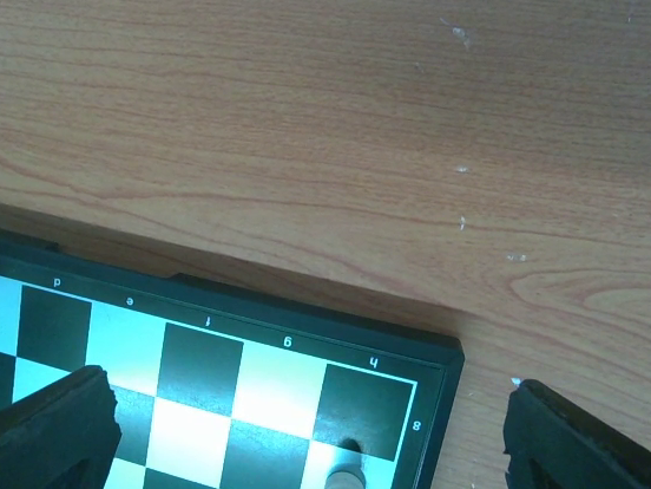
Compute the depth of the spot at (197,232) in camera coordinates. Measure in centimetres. 18.5 cm
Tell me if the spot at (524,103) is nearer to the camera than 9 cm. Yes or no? no
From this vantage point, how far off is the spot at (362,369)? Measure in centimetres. 16.7 cm
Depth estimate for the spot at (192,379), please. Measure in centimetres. 17.7 cm
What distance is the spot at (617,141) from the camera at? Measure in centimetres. 16.0 cm
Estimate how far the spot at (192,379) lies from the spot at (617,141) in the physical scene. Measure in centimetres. 17.6 cm
